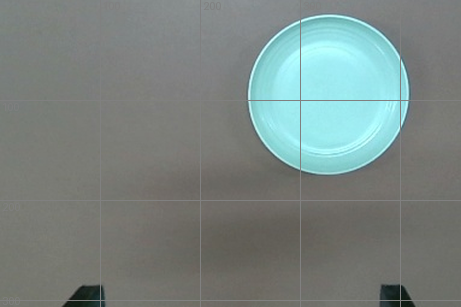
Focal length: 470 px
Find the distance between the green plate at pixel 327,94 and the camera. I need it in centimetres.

59.0

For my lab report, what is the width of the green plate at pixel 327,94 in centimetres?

19.7

